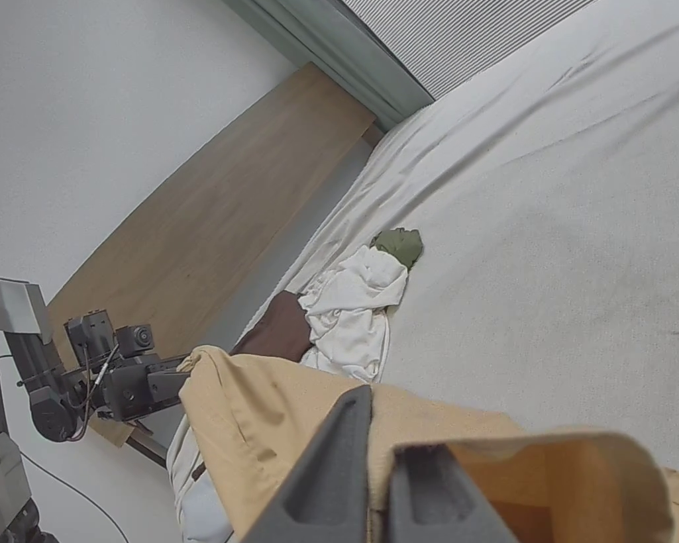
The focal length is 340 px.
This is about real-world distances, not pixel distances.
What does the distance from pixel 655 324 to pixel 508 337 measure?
132 millimetres

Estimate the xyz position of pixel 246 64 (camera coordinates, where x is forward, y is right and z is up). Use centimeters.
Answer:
(124.5, -40.8, 84.0)

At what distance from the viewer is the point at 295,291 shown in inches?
34.89

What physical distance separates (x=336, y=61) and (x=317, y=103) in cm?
19.1

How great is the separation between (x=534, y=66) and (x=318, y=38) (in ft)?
2.87

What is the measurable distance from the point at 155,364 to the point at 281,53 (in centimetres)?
146.4

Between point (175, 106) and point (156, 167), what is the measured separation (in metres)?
0.25

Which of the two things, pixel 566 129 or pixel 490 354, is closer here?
pixel 490 354

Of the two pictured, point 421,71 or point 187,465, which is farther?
point 421,71

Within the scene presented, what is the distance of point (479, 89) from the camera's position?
837 mm

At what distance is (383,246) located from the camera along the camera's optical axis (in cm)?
56.7

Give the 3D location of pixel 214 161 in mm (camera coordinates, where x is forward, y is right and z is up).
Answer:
(1079, -422, 355)

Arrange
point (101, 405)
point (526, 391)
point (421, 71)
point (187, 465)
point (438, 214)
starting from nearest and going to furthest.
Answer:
point (526, 391), point (101, 405), point (438, 214), point (187, 465), point (421, 71)

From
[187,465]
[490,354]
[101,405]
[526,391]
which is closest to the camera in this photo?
[526,391]

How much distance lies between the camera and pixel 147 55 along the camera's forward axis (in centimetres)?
103.5

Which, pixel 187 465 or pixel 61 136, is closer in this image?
pixel 187 465

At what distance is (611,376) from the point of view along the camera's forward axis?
7.70 inches

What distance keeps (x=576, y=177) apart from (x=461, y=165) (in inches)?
11.36

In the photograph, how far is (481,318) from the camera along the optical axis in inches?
13.48

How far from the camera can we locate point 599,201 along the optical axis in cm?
28.5

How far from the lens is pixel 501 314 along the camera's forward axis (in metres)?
0.32

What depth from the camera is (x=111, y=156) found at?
956 mm

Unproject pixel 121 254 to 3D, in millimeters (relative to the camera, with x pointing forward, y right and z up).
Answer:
(916, -632, 30)
